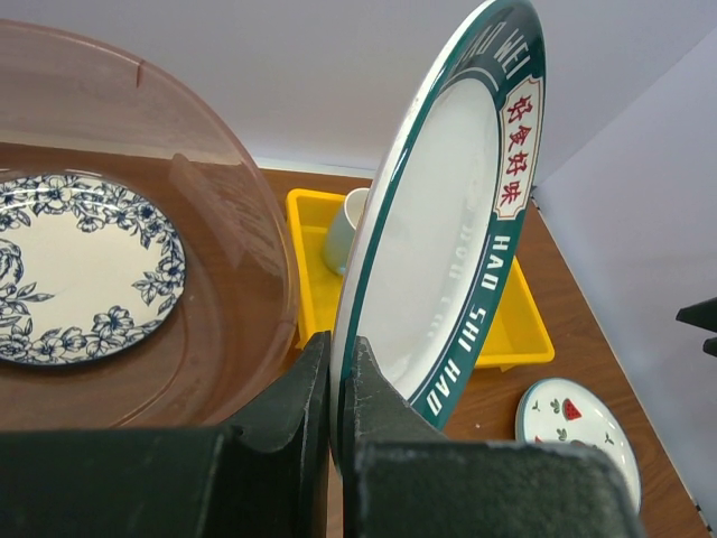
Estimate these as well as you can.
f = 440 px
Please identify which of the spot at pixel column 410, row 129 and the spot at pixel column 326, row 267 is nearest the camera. spot at pixel column 410, row 129
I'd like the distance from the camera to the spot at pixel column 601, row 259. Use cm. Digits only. 86.9
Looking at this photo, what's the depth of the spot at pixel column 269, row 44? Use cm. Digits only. 50.6
